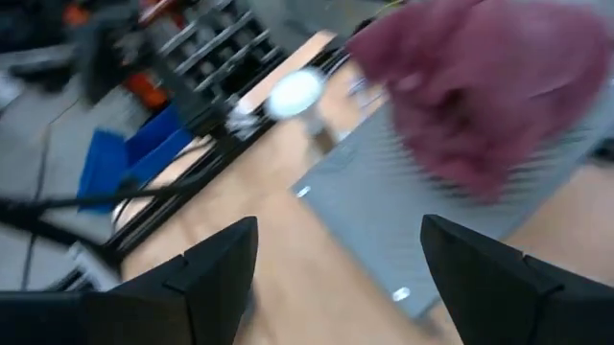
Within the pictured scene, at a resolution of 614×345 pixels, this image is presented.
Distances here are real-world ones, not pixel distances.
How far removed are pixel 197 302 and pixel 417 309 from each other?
0.26m

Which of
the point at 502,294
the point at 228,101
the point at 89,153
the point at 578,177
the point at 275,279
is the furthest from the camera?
the point at 89,153

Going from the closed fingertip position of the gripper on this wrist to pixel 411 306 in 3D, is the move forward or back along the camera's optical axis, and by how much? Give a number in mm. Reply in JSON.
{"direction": "forward", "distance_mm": 163}

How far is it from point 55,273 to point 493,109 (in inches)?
114.81

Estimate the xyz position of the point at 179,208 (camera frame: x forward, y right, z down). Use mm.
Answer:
(708, -294, 77)

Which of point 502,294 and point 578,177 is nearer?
point 502,294

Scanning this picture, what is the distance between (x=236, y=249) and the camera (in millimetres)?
82

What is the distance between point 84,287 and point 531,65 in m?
0.88

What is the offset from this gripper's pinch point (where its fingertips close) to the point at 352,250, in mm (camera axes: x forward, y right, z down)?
(216, 36, 61)

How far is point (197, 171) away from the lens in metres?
0.74

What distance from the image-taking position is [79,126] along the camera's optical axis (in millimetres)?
3596

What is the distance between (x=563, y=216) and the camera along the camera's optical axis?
14.91 inches

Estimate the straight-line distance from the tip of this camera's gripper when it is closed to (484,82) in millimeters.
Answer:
206

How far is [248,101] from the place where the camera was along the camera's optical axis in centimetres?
81.2

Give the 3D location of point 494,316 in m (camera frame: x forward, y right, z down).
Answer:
(0.070, 0.043, 0.032)

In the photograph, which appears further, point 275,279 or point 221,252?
point 275,279

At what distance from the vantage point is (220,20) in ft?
6.88

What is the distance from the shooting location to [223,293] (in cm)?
7.4

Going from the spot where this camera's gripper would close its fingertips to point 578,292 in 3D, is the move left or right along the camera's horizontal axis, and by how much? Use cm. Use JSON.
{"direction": "right", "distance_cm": 3.9}

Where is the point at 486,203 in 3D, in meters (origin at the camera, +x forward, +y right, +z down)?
(0.293, 0.170, 0.027)

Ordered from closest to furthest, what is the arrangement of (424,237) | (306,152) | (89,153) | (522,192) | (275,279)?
(424,237) → (522,192) → (275,279) → (306,152) → (89,153)

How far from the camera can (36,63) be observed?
270 millimetres

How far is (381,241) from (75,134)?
13.834ft

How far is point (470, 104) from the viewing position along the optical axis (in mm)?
252

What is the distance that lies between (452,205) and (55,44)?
0.40 m

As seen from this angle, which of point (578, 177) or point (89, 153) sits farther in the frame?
point (89, 153)

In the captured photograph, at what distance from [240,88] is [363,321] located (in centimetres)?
213.7
